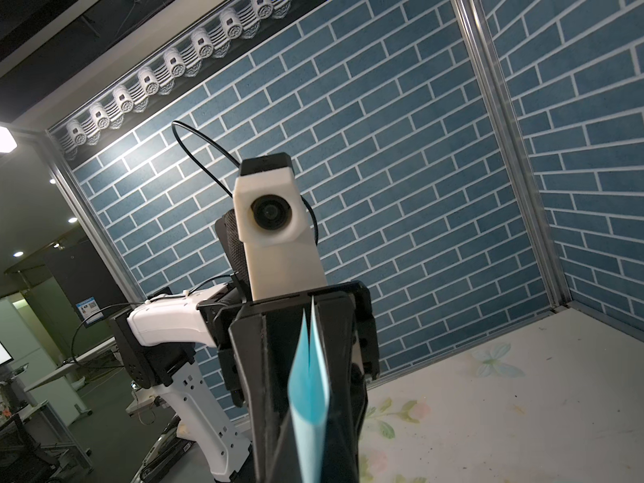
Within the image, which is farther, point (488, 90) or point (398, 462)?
point (488, 90)

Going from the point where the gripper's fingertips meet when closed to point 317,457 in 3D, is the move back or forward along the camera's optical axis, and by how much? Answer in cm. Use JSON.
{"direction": "back", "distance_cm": 2.4}

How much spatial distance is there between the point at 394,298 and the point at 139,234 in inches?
27.27

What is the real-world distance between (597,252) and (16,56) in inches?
101.35

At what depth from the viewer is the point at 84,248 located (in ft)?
2.402

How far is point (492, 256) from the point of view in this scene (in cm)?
71.6

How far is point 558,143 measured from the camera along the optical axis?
0.557m

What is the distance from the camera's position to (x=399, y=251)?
70.8 centimetres

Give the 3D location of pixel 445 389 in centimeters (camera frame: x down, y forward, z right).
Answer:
(30.0, 60.2, 26.6)

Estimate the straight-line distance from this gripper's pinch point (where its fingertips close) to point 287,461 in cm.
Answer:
3.0

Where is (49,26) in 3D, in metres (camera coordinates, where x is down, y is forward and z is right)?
(-1.056, 1.368, -1.443)

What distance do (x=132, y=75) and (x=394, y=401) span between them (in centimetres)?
91.7

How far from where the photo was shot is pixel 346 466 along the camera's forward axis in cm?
6.3

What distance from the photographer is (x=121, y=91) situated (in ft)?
1.995

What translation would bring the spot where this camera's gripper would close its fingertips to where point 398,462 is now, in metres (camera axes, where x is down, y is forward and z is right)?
(0.326, 0.405, 0.144)

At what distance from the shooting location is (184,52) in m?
0.594

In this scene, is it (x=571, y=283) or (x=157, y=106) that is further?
(x=571, y=283)

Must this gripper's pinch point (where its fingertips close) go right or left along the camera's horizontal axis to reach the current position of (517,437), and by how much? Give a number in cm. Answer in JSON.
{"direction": "right", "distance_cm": 32.6}

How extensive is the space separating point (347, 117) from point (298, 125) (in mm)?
115

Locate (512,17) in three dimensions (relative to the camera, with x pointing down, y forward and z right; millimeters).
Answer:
(-382, 536, 347)

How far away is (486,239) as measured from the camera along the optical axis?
70.7cm

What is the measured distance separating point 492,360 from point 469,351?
5.4cm

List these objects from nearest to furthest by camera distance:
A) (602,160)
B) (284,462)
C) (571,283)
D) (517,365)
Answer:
(284,462), (602,160), (517,365), (571,283)

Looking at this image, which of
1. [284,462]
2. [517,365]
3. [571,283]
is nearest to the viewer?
[284,462]

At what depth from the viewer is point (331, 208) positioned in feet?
2.234

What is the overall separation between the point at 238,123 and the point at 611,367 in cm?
85.0
